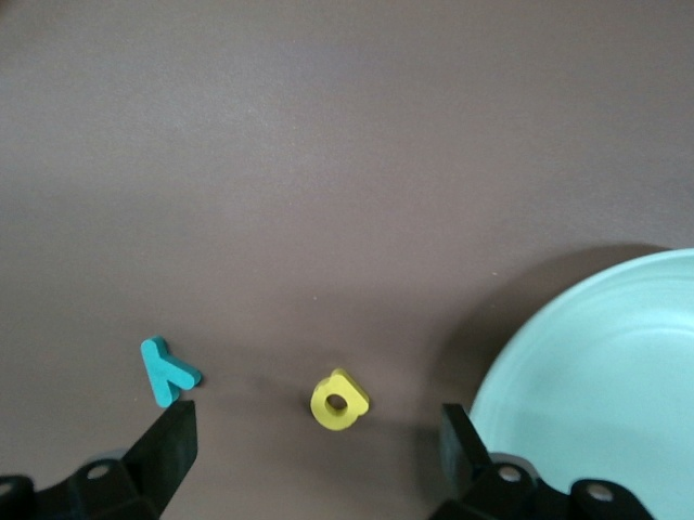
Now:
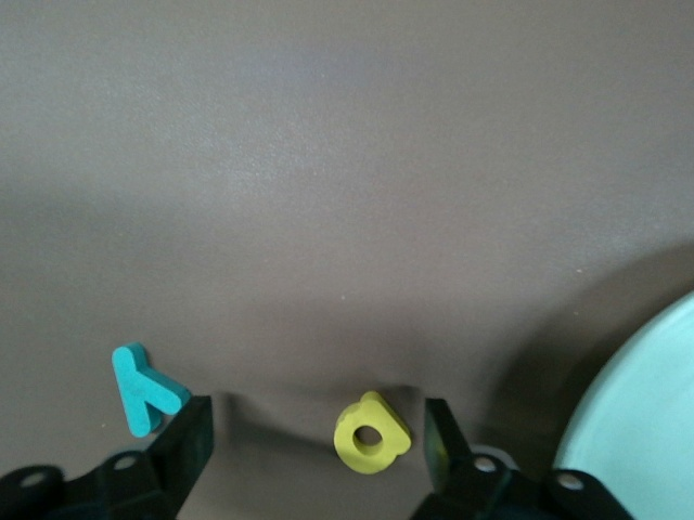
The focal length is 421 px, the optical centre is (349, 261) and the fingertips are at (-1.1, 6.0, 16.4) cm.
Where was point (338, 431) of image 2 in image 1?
[314, 399]
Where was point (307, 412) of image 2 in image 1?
[290, 384]
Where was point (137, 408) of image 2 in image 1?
[161, 386]
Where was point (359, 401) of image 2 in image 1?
[329, 376]
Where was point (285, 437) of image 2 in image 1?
[274, 403]
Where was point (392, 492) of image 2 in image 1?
[355, 444]
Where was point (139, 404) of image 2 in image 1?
[162, 382]
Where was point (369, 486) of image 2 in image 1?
[337, 440]
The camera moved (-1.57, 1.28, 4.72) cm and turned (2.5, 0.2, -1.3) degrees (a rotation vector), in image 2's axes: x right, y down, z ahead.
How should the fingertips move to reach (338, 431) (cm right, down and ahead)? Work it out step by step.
Match in image 1: (314, 399)
Lens distortion: small
With the camera's turn undone = (314, 399) rotated by (-2.5, -0.2, 1.3) degrees = (309, 419)
Disparity in x = 309 - 338 = -29 px
Pixels from centre = 309 - 349 = -40 px
Depth = (focal length * move right - pixels from centre * move ahead) / disparity = (421 * (-1.57) - (-40) * 4.72) / (-29) = (-660.97 - (-188.8)) / (-29) = -472.17 / (-29) = 16.3 cm
Right of the camera = (x - centre x) * depth / focal length = (338 - 349) * 16.3 / 421 = -0.4 cm
Down from the camera = (y - centre y) * depth / focal length = (431 - 261) * 16.3 / 421 = 6.6 cm
From the fingertips = (right, down, depth) - fingertips = (-0.4, 6.6, 16.3) - (-1.1, 6.0, 16.4) = (0.7, 0.6, -0.1) cm
Between the fingers? yes
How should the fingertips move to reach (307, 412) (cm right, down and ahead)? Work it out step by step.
Match in image 1: (290, 384)
Lens distortion: small
With the camera's turn undone = (290, 384) rotated by (-2.5, -0.2, 1.3) degrees = (285, 403)
Disparity in x = 285 - 307 = -22 px
Pixels from centre = 285 - 349 = -64 px
Depth = (focal length * move right - pixels from centre * move ahead) / disparity = (421 * (-1.57) - (-64) * 4.72) / (-22) = (-660.97 - (-302.08)) / (-22) = -358.89 / (-22) = 16.3 cm
Right of the camera = (x - centre x) * depth / focal length = (307 - 349) * 16.3 / 421 = -1.6 cm
Down from the camera = (y - centre y) * depth / focal length = (412 - 261) * 16.3 / 421 = 5.8 cm
From the fingertips = (right, down, depth) - fingertips = (-1.6, 5.8, 16.3) - (-1.1, 6.0, 16.4) = (-0.5, -0.2, -0.1) cm
Between the fingers? yes
